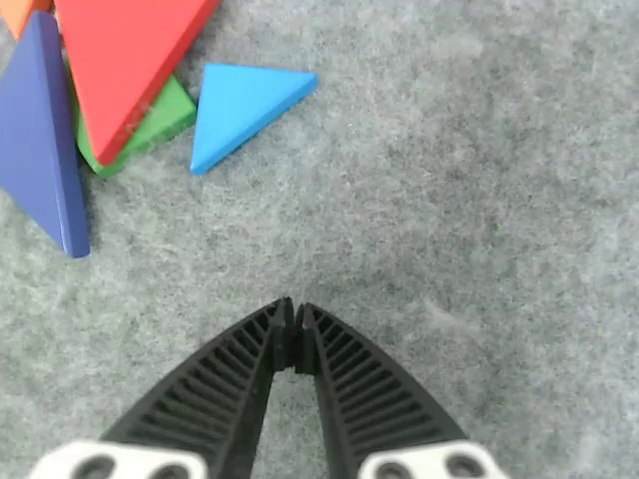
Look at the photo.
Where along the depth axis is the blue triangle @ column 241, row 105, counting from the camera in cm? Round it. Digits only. 14
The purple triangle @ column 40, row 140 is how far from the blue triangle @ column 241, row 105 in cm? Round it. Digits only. 6
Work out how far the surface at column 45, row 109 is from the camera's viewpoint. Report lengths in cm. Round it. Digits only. 13
